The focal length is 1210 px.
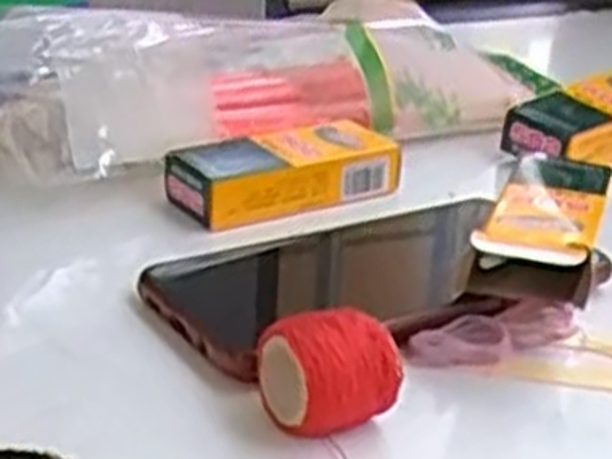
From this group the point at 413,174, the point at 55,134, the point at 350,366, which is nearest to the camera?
the point at 350,366

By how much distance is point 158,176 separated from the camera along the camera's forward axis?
50.6 centimetres

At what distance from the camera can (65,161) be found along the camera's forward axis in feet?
1.63

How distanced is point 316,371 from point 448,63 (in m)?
0.29

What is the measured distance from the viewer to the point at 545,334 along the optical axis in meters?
0.41

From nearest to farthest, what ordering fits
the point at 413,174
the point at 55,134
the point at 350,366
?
the point at 350,366 → the point at 55,134 → the point at 413,174

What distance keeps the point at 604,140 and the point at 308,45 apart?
148mm

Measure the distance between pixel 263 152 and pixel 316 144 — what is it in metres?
0.03

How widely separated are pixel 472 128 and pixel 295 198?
131mm

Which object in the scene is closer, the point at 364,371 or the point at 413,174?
the point at 364,371

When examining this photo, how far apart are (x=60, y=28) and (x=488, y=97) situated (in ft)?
0.75

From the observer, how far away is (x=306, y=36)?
1.931ft

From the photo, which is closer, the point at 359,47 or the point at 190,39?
the point at 190,39

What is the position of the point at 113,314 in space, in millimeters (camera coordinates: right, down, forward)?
(-82, 36, 509)

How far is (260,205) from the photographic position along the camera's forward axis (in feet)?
1.62

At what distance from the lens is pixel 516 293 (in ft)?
1.40

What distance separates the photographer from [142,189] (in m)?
0.50

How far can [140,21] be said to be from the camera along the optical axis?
1.655 feet

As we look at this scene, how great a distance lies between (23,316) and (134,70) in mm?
113

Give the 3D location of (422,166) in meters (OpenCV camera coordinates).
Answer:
(0.055, -0.030, 0.573)

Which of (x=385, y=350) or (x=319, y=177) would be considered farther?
(x=319, y=177)

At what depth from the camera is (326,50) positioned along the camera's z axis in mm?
598

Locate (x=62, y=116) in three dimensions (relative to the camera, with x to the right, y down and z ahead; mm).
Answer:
(-98, -45, 483)
